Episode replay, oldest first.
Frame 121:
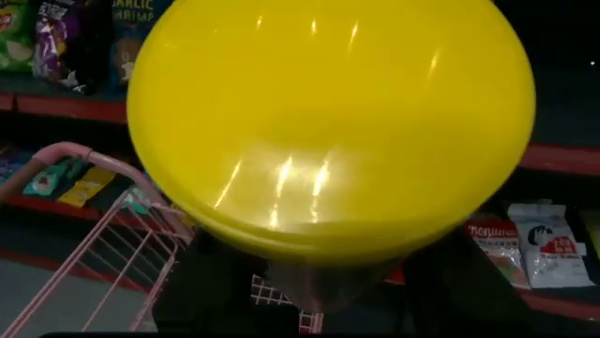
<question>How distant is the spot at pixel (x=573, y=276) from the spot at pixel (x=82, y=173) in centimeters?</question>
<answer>155.8</answer>
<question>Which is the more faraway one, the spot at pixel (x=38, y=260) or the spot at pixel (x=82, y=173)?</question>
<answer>spot at pixel (x=38, y=260)</answer>
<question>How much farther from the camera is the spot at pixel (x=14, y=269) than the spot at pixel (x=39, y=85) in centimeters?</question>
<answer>67.4</answer>
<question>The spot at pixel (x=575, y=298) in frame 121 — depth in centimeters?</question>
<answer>71.3</answer>
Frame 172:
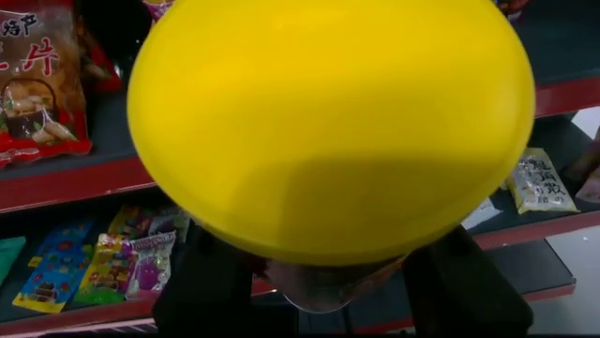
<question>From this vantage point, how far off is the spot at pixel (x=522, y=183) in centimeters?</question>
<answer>74.4</answer>
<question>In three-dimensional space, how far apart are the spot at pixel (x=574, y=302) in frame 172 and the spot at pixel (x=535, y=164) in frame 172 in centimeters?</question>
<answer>61.6</answer>
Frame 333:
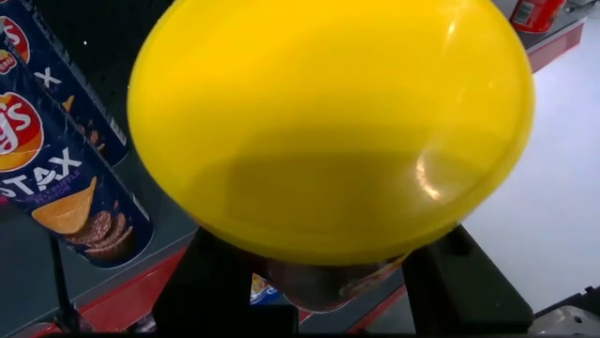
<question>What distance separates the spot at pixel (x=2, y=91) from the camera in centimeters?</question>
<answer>15.4</answer>
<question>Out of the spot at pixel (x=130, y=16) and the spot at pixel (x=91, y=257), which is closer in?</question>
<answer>spot at pixel (x=91, y=257)</answer>
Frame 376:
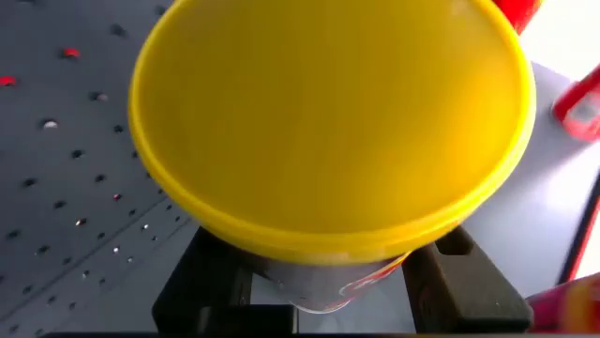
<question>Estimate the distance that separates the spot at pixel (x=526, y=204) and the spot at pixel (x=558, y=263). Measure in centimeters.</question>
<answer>6.0</answer>
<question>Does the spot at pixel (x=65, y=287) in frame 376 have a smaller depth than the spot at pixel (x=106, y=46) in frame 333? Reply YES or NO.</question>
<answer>YES</answer>
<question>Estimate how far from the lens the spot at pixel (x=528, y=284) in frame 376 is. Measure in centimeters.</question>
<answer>26.3</answer>
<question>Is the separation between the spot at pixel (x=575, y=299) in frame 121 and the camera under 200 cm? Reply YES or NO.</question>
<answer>YES</answer>
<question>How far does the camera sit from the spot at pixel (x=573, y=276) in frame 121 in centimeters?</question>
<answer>72.7</answer>
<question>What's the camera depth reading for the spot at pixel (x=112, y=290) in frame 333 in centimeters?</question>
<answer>26.4</answer>
